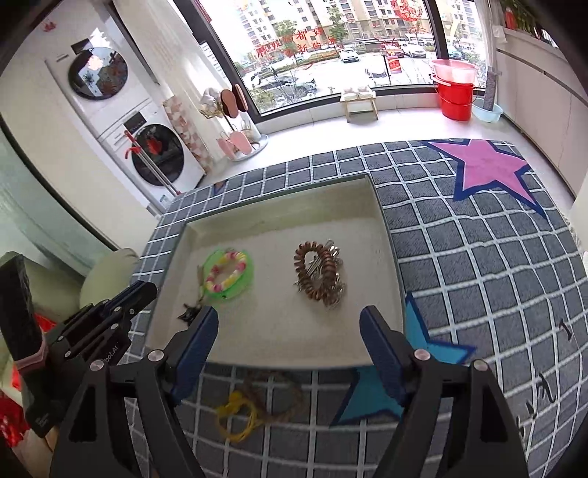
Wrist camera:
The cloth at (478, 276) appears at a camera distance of 16.5 centimetres.
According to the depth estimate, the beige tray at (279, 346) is 20.7 centimetres from the camera.
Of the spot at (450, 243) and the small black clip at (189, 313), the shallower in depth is the spot at (450, 243).
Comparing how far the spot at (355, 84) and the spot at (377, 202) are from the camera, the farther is the spot at (355, 84).
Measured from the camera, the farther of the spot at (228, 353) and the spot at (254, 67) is the spot at (254, 67).
